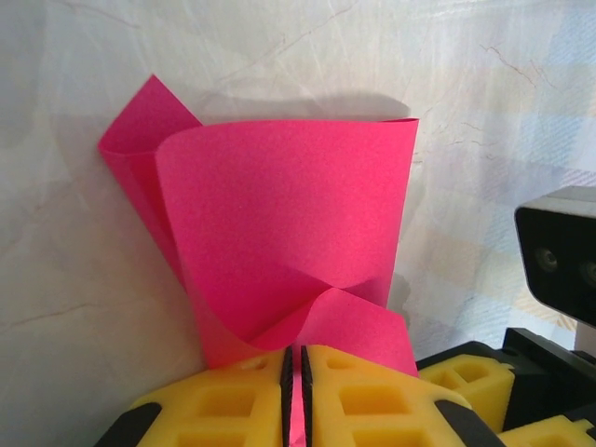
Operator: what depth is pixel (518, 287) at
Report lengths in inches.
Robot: 11.0 inches
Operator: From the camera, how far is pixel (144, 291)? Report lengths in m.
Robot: 0.062 metres
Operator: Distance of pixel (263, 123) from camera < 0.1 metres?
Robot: yes
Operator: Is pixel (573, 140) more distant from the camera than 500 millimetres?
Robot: no
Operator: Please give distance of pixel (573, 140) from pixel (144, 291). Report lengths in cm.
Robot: 31.4 centimetres
